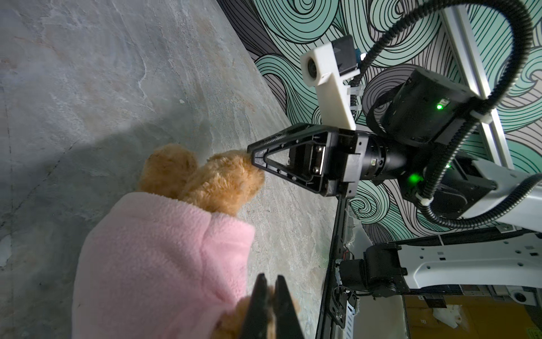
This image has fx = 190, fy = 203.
point <111, 102> farther than the pink sleeve near <158, 258> by ... 13cm
point <93, 69> farther than point <158, 213> by ... 11cm
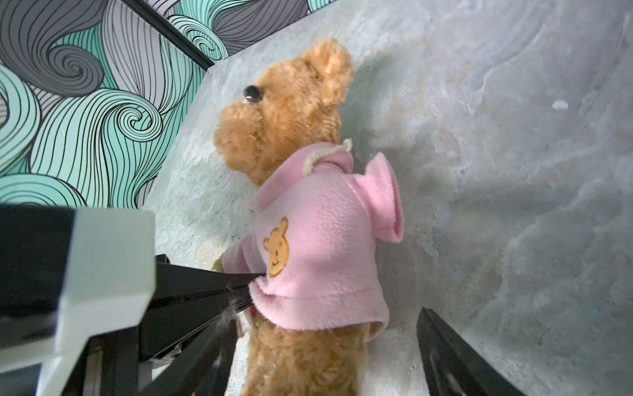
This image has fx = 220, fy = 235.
point <527, 30> farther than the pink garment near <318, 247> by ... 7cm
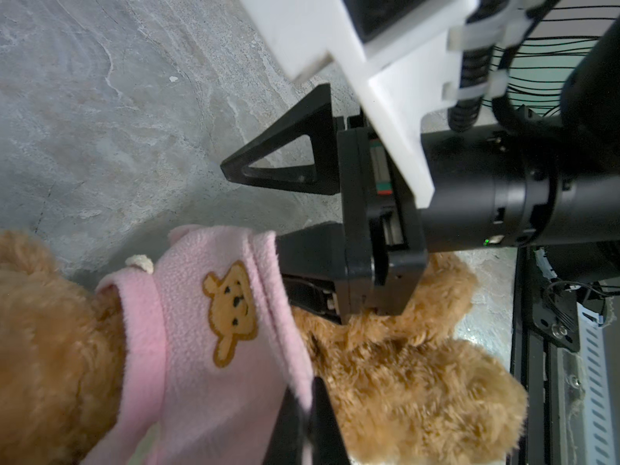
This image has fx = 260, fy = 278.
point <114, 193> farther than the pink fleece garment near <209, 341> by ... 11cm
